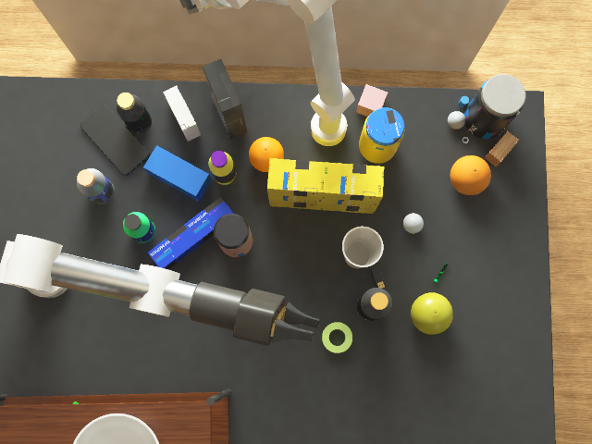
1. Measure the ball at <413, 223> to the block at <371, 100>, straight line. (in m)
0.26
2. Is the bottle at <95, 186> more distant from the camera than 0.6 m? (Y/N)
Y
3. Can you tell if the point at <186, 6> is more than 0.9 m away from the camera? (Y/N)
Y
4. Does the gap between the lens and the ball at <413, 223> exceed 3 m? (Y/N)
N
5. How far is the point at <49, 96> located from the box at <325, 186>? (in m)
0.62
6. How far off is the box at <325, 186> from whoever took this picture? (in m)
1.33
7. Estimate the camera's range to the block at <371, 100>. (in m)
1.47
